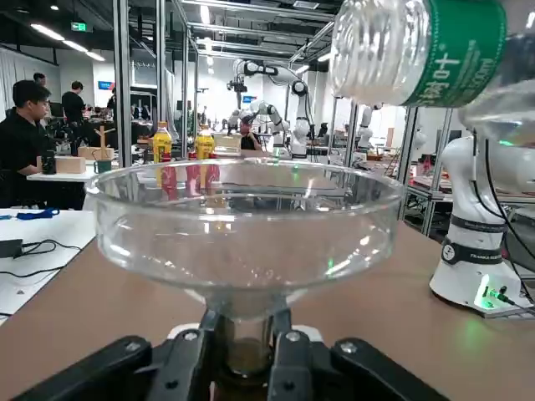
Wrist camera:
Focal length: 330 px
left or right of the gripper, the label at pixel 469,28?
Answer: right
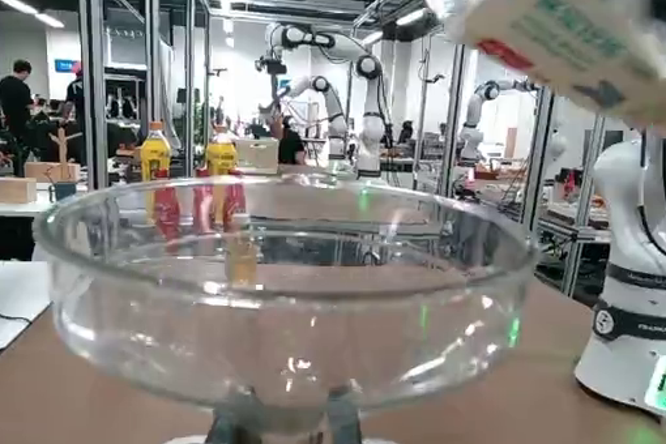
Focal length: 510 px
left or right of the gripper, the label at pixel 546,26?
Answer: right
